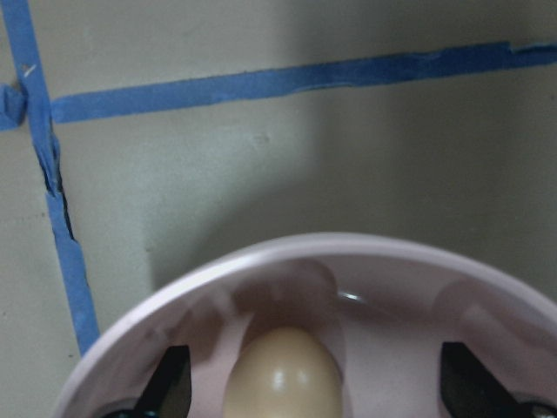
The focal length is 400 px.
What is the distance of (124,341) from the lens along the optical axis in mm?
161

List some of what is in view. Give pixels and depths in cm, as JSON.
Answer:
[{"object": "egg", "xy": [284, 374], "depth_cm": 13.4}]

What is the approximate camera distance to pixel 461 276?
159 millimetres

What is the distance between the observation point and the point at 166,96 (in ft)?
0.492

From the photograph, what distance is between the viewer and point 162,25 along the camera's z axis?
0.476 ft

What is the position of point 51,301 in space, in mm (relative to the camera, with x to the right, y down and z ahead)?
(-94, 37, 165)

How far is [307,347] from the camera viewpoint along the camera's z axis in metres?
0.141

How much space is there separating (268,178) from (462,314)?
9.4 centimetres

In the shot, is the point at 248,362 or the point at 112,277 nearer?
the point at 248,362

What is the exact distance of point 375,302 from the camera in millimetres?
157

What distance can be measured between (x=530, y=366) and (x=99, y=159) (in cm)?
18.8

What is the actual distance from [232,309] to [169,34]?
10.5 cm

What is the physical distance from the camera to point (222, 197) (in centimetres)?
15.7

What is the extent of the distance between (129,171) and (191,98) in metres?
0.037

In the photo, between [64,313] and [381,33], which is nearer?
[381,33]

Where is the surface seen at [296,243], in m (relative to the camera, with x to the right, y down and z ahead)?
(0.006, 0.013, 0.154)

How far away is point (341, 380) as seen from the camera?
0.163m
